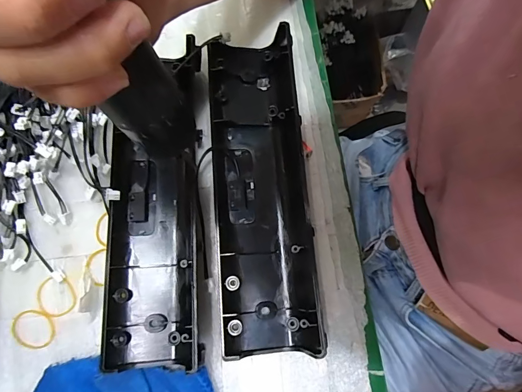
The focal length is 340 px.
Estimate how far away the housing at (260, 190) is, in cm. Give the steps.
Edge pixels: (283, 22), (302, 353)
True size ≈ 25.9 cm
Size in pixels = √((302 - 283)² + (353 - 22)²) = 332 px
Depth = focal length × true size / size in pixels = 340 × 25.9 / 332 = 26.5 cm
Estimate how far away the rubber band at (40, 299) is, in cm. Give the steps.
Edge pixels: (51, 277), (51, 317)
True size ≈ 3.0 cm
Size in pixels = 317 - 277 = 40 px
Depth = focal length × true size / size in pixels = 340 × 3.0 / 40 = 25.5 cm
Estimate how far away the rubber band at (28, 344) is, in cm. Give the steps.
Edge pixels: (10, 330), (56, 330)
True size ≈ 3.3 cm
Size in pixels = 56 - 10 = 46 px
Depth = focal length × true size / size in pixels = 340 × 3.3 / 46 = 24.4 cm
